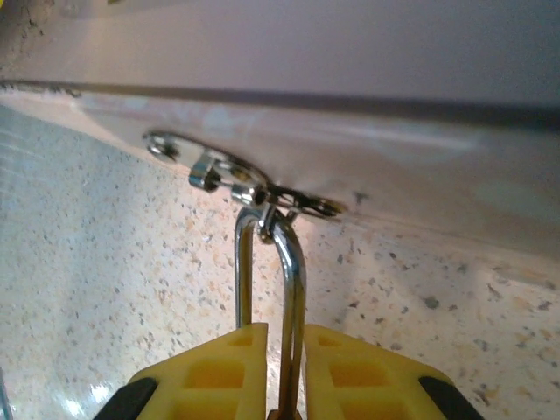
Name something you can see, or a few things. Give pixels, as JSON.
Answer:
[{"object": "pink tin", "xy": [349, 79]}, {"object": "silver ring", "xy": [294, 262]}]

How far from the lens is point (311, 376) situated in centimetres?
6.6

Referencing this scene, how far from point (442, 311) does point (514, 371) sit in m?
0.020

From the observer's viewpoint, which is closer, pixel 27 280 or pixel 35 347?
pixel 35 347

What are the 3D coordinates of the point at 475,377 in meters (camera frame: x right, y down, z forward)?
(0.048, 0.041, 0.084)

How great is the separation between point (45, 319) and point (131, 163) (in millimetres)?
114

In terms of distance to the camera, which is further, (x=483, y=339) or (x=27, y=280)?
(x=27, y=280)

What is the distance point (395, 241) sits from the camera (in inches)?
4.12

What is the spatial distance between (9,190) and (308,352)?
0.369 metres

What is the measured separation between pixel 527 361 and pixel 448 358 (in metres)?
0.017

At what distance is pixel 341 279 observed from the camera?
0.111 m

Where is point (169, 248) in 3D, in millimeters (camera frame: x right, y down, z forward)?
(-54, 17, 165)

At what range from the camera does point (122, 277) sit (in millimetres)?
180

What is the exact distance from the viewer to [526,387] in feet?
0.258

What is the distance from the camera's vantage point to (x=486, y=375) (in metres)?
0.083

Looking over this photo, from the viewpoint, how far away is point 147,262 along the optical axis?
171mm

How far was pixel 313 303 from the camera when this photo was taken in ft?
0.376

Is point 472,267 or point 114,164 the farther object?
point 114,164
